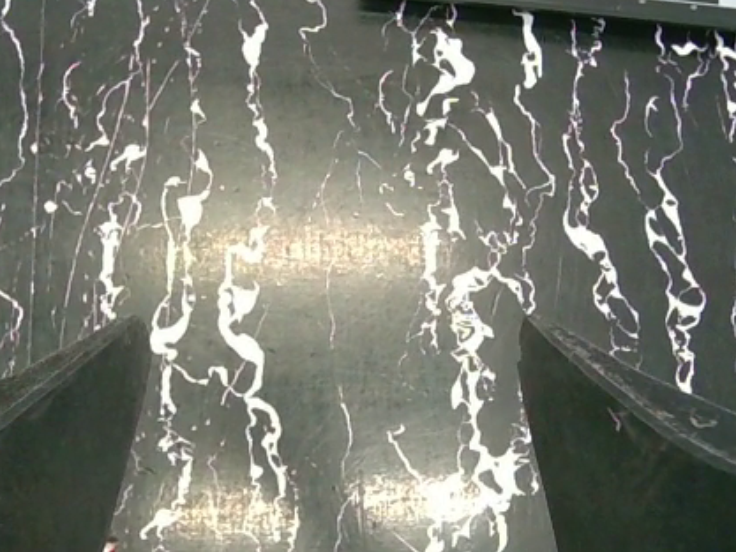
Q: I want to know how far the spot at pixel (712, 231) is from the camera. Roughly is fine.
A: 46 cm
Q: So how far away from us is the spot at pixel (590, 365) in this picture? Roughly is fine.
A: 12 cm
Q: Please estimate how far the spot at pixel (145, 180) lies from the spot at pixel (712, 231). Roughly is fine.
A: 36 cm
